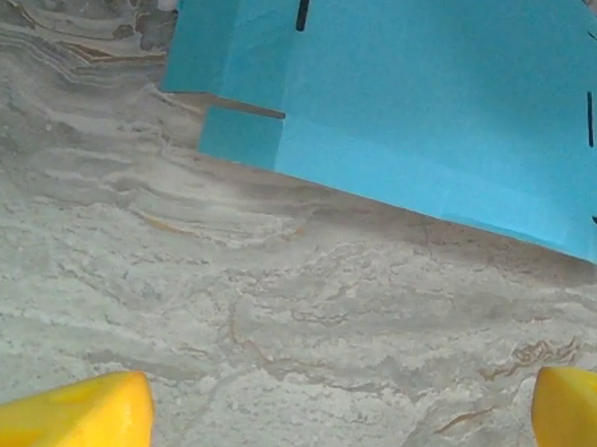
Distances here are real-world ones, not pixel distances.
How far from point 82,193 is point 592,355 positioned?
29.3 centimetres

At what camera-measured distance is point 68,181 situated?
0.214 m

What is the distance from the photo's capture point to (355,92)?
248mm

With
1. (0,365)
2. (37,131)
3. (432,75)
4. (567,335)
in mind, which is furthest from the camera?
(567,335)

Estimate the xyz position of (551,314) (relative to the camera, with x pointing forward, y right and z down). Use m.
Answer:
(0.297, 0.149, 0.054)

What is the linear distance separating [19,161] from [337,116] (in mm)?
135

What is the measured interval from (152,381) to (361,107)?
0.152 m

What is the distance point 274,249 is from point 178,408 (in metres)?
0.077

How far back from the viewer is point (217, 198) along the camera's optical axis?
9.29 inches

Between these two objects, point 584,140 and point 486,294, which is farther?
point 584,140

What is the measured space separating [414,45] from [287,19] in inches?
2.78

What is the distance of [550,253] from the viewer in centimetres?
30.7

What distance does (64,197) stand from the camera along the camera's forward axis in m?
0.212

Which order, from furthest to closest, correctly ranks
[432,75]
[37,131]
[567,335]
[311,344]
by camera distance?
[567,335] → [432,75] → [311,344] → [37,131]

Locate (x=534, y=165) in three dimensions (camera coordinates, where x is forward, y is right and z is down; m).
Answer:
(0.283, 0.133, -0.033)

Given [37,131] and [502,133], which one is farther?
[502,133]

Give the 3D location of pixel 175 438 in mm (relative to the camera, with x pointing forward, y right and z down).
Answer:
(208, -48, 84)

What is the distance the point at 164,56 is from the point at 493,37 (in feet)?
0.610

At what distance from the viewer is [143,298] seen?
215 mm

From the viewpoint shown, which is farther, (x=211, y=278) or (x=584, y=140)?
(x=584, y=140)

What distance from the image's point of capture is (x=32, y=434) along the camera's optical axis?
2.90 inches

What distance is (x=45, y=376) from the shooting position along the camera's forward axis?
0.196 meters

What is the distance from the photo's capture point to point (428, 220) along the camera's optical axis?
0.278 metres
